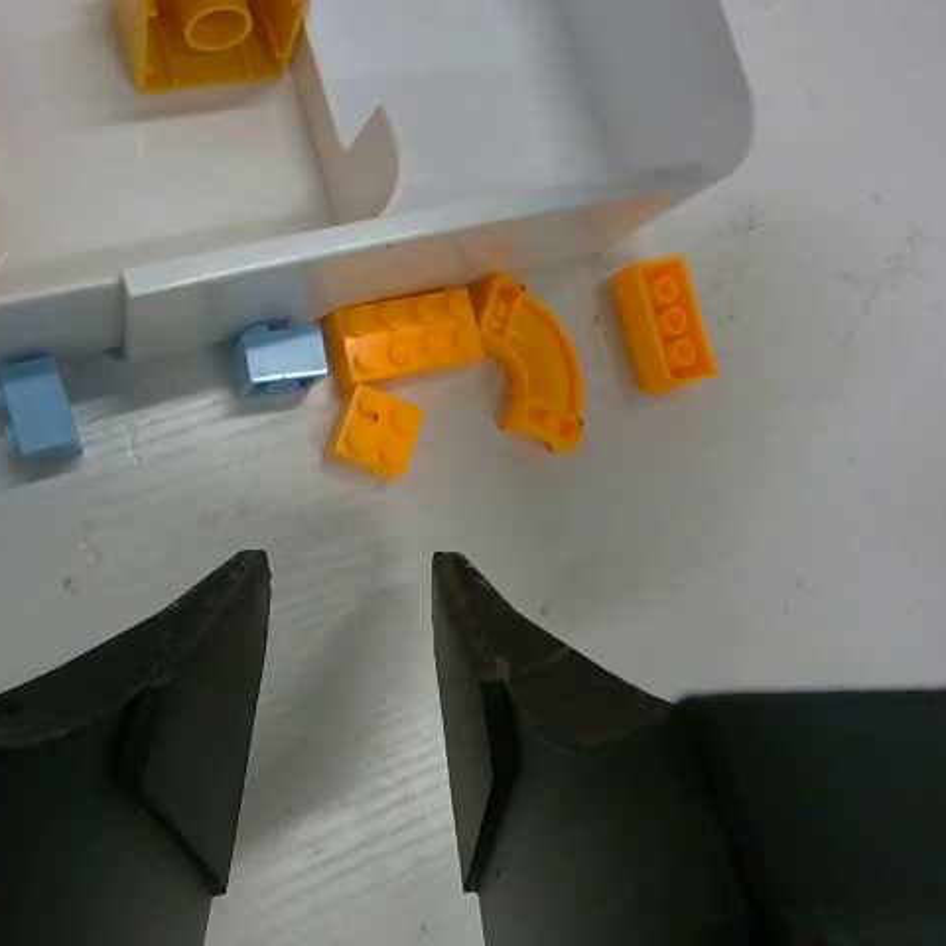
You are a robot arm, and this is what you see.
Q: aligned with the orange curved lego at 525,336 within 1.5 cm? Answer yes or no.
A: No
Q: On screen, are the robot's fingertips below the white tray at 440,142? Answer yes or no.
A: Yes
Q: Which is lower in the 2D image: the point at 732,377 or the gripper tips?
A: The gripper tips
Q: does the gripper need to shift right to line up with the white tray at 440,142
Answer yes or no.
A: Yes
